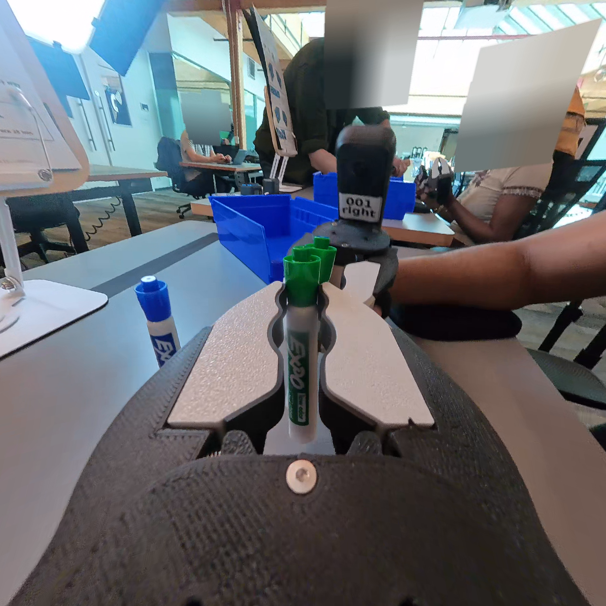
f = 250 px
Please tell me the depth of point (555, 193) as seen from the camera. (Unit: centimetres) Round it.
100 cm
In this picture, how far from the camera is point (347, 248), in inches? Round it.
9 in
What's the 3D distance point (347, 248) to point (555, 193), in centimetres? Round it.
129 cm
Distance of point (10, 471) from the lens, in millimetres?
171 mm
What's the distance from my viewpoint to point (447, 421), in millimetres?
64 mm
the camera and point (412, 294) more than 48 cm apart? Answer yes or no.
no
